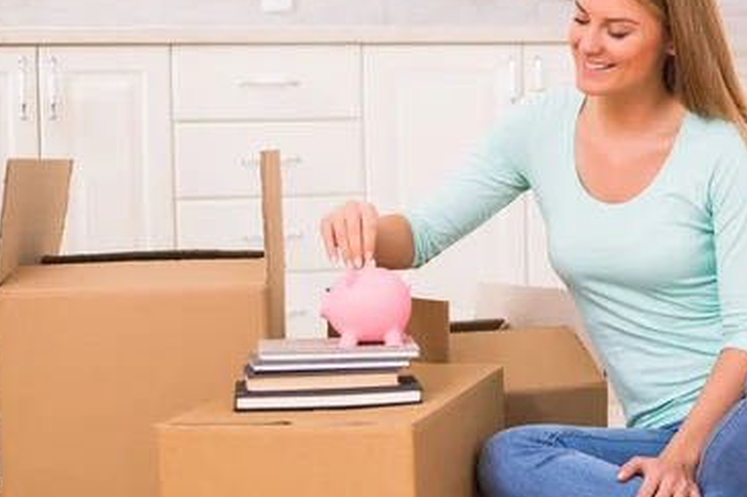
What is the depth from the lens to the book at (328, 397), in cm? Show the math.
Edge pixels: (234, 395), (422, 391)
True span parallel to the image plane ≈ 22.3 cm
Span in pixels = sqrt((422 - 234)^2 + (395 - 391)^2) = 188 px
Focal length ≈ 1680 px
Distance = focal length * true span / span in pixels = 1680 * 22.3 / 188 = 199.3 cm
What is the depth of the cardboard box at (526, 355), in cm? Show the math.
Edge pixels: (420, 355), (609, 394)
True span parallel to the image plane ≈ 29.3 cm
Span in pixels = sqrt((609 - 420)^2 + (394 - 355)^2) = 193 px
Distance = focal length * true span / span in pixels = 1680 * 29.3 / 193 = 255.0 cm
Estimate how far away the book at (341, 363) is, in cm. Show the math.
Edge pixels: (246, 364), (408, 366)
True span parallel to the image plane ≈ 19.2 cm
Span in pixels = sqrt((408 - 246)^2 + (366 - 364)^2) = 162 px
Distance = focal length * true span / span in pixels = 1680 * 19.2 / 162 = 199.1 cm
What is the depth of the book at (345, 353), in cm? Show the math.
Edge pixels: (253, 351), (419, 348)
True span parallel to the image plane ≈ 19.9 cm
Span in pixels = sqrt((419 - 253)^2 + (351 - 348)^2) = 166 px
Distance = focal length * true span / span in pixels = 1680 * 19.9 / 166 = 201.4 cm
